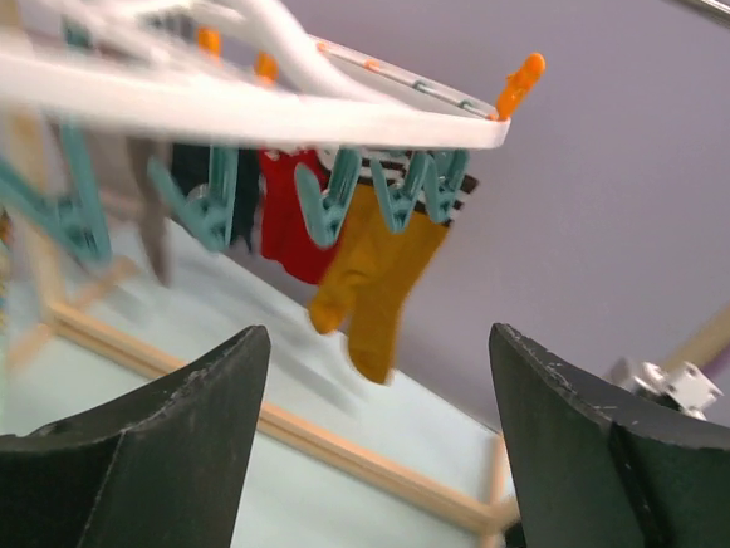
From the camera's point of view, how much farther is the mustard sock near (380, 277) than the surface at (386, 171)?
About 19.8 cm.
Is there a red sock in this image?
Yes.
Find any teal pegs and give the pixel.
(205, 205)
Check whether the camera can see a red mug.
No.
